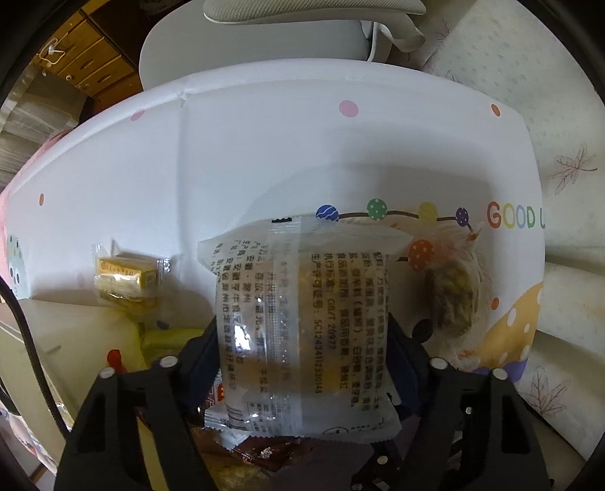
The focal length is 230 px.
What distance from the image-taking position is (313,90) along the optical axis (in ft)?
0.386

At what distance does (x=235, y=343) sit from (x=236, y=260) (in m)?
0.034

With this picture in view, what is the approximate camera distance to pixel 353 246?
9.5 cm

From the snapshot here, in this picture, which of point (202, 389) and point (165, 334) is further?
point (165, 334)

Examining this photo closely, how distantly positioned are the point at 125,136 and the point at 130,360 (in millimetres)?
149

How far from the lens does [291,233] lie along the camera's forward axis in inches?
4.16

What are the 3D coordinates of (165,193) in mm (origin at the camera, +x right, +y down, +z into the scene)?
(-82, -38, 120)

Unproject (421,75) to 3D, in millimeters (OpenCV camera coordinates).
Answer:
(90, -137, 118)

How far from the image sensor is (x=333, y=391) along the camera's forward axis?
0.079 metres

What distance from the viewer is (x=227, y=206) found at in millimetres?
123

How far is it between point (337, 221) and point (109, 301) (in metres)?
0.149

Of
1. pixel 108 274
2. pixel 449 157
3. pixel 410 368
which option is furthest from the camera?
pixel 449 157

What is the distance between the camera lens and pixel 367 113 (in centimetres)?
12.1

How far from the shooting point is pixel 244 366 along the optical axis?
0.082 metres

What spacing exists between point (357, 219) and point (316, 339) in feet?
0.240

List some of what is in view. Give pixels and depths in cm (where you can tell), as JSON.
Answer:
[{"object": "worktop", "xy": [265, 132], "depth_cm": 12.0}, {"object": "clear-wrapped cake packet", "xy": [303, 321]}]

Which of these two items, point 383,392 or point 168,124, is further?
point 168,124

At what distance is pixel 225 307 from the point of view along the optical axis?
8.6 centimetres
